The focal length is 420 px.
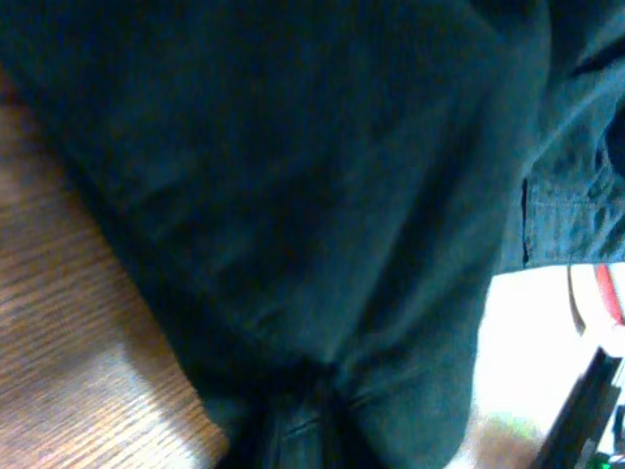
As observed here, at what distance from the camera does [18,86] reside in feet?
0.268

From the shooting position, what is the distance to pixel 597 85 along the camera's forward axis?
0.232 metres

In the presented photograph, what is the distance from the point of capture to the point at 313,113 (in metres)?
0.121

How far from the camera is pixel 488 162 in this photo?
167 millimetres

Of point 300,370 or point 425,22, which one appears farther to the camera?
point 425,22

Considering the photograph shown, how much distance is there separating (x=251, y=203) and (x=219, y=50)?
0.040 metres

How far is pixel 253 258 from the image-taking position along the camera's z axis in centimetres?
11.8

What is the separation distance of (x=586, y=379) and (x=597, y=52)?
30.1 cm

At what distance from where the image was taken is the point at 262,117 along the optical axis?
11.4cm

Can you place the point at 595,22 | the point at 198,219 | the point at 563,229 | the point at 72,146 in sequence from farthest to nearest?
the point at 563,229 → the point at 595,22 → the point at 198,219 → the point at 72,146

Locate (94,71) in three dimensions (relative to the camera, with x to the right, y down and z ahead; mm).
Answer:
(-47, -35, 90)

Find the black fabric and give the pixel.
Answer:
[304,417]

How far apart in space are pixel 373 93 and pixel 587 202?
0.668 feet

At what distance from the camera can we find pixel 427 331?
5.91 inches

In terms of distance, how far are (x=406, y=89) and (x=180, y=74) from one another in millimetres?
74

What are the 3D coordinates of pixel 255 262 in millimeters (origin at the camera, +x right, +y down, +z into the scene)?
(-16, 8, 118)

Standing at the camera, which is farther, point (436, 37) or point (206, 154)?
point (436, 37)

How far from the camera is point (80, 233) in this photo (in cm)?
9.3
